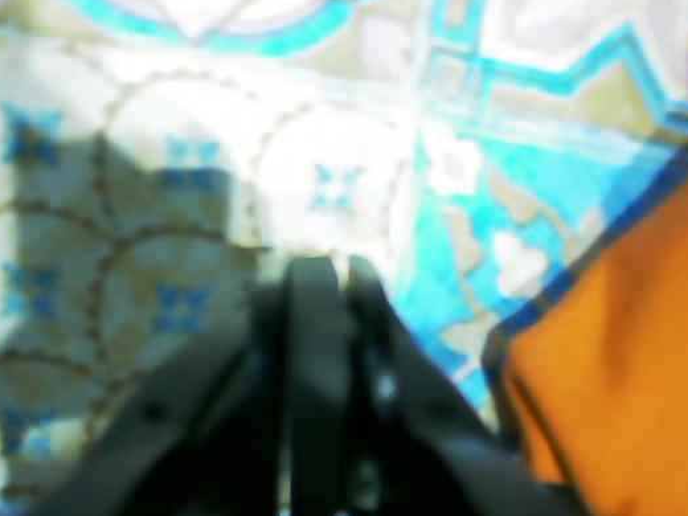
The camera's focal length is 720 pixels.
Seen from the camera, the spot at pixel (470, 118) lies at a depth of 0.151 m.
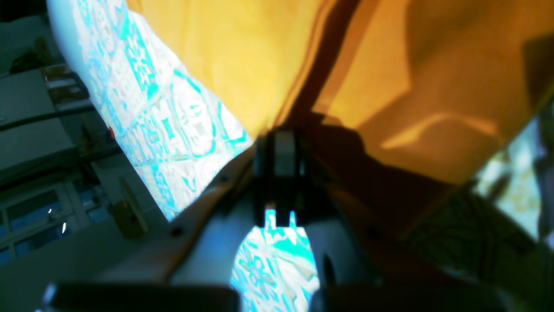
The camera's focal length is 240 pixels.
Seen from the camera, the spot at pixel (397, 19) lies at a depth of 0.075 m.
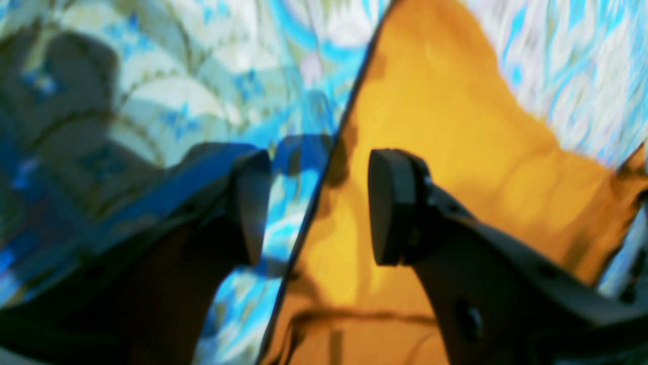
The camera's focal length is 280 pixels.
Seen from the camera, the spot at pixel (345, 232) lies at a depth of 0.156 m.
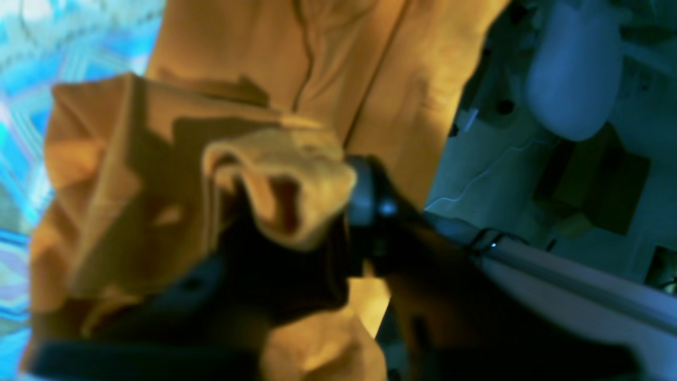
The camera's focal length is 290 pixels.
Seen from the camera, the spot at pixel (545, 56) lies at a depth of 0.848 m.
